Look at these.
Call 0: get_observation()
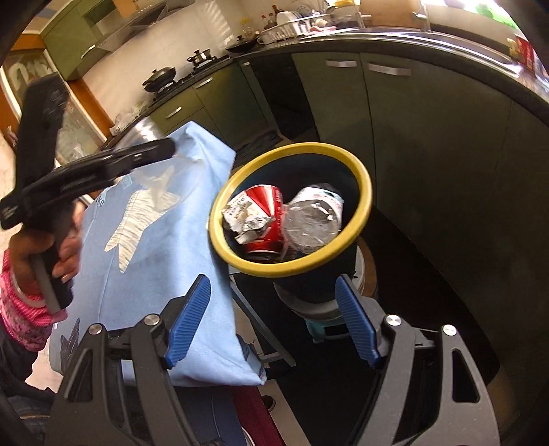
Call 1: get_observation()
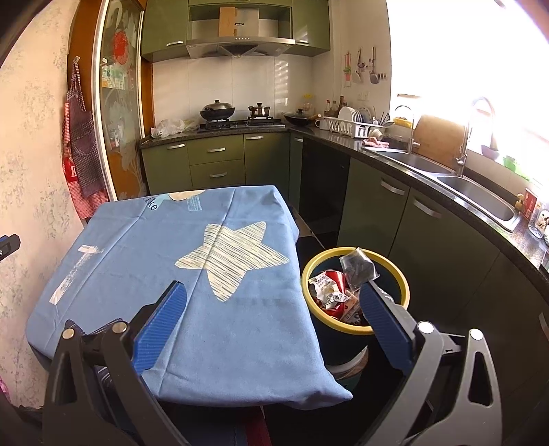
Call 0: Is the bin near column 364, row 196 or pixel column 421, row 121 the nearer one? The bin near column 364, row 196
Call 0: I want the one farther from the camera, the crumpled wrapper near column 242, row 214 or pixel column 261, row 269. The crumpled wrapper near column 242, row 214
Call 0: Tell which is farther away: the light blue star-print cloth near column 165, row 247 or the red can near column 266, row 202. The red can
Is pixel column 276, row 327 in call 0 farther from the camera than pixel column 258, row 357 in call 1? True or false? True
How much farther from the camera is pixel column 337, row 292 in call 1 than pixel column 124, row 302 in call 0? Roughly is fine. 17 centimeters
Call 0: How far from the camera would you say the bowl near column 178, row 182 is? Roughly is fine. About 32 centimeters
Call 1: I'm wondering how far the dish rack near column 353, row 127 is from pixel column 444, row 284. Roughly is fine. About 107 centimeters
